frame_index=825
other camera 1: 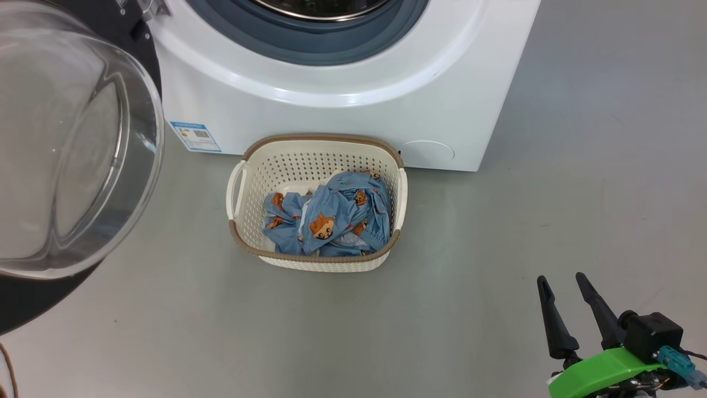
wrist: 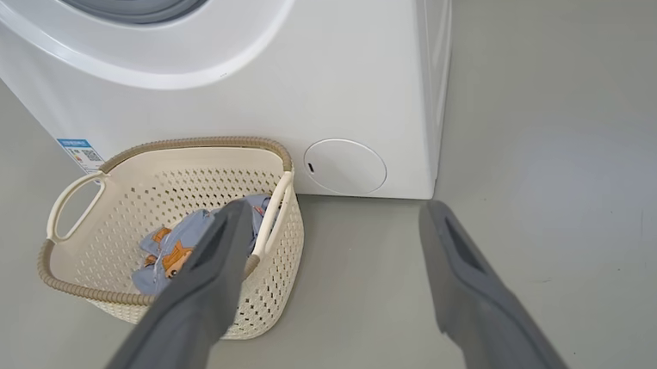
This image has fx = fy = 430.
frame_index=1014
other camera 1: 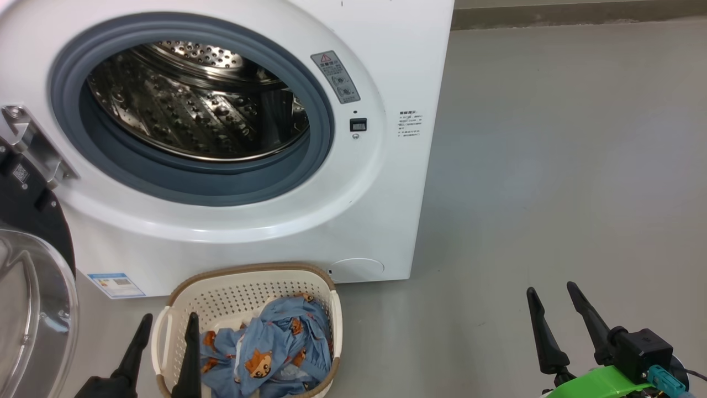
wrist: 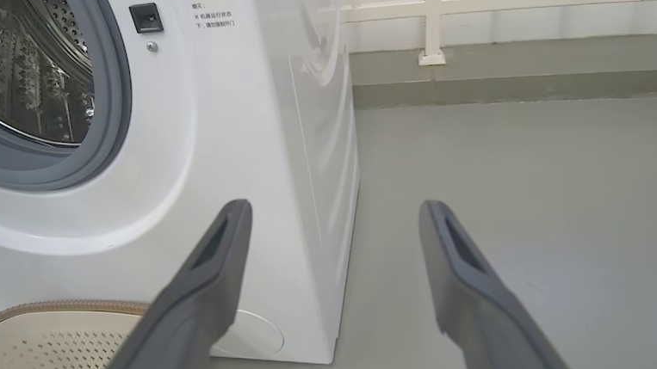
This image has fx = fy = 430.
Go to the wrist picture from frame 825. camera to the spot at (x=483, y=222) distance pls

about 20.9 inches

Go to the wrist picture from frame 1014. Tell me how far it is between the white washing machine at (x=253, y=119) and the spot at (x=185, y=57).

about 2.8 inches

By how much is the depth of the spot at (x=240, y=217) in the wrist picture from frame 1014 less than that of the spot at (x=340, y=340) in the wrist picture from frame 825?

15.0 inches

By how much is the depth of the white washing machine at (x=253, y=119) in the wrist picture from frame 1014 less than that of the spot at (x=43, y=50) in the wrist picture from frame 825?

6.8 inches

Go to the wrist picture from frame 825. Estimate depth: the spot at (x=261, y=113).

about 19.6 inches

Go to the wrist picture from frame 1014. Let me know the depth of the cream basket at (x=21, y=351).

about 21.7 inches

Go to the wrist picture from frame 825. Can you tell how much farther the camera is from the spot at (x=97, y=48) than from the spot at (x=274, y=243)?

about 3.0 inches

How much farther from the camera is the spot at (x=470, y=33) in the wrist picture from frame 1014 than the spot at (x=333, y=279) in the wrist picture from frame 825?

24.8 inches

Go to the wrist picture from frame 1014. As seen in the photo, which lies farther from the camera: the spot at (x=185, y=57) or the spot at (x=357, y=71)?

the spot at (x=357, y=71)

